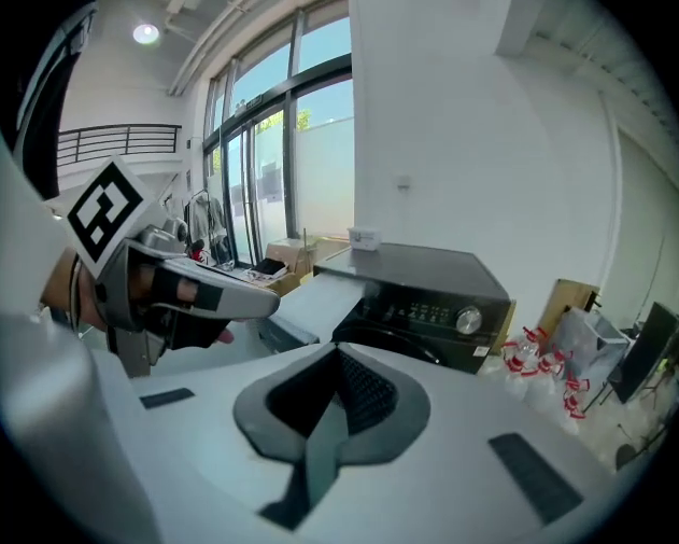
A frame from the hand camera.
**Question:** How far does the camera sit from point column 208, row 181?
**Answer:** In camera coordinates, point column 208, row 181 has a depth of 2.6 metres.

**Question:** Find the depth of point column 210, row 173.
**Answer:** The z-distance from the camera to point column 210, row 173 is 2.5 metres.

**Question:** Let me know the depth of point column 385, row 209.
**Answer:** The camera is separated from point column 385, row 209 by 1.1 metres.

**Question:** Estimate the camera's range to point column 234, row 143.
**Answer:** From the viewpoint of this photo, point column 234, row 143 is 2.0 metres away.

**Question:** How far off is point column 311, row 317 from whoever took this picture?
**Answer:** Seen from the camera, point column 311, row 317 lies at a depth of 0.4 metres.

**Question:** What's the distance from my viewpoint to point column 331, row 204?
**Answer:** The camera sees point column 331, row 204 at a depth of 1.6 metres.

